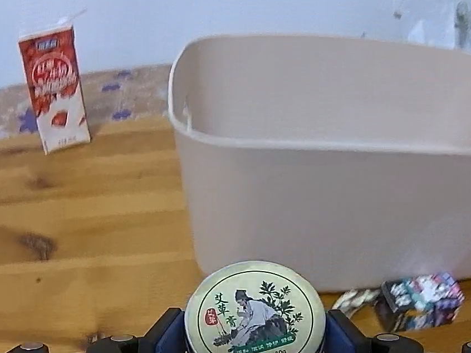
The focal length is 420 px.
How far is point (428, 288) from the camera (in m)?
0.244
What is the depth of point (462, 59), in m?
0.354
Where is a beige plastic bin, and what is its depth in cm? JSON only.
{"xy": [354, 162], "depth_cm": 18.5}
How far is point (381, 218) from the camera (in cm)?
21.2
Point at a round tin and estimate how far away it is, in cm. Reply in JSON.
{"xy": [255, 320], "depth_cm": 13.4}
